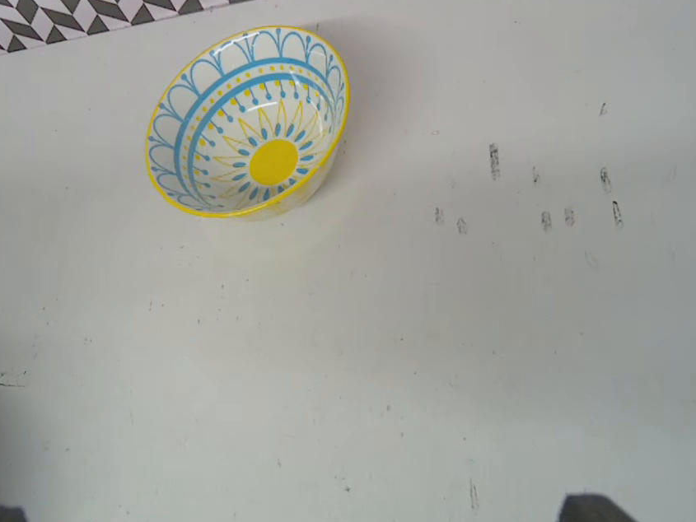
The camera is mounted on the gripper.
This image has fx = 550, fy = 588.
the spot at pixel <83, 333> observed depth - 320 millimeters
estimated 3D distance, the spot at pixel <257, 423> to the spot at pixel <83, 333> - 126 millimeters
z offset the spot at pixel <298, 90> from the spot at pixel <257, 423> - 55 millimeters
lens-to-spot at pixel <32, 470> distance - 291 millimeters
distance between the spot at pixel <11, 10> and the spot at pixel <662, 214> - 499 millimeters
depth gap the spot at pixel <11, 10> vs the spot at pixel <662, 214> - 144 millimeters
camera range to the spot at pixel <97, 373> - 307 millimeters
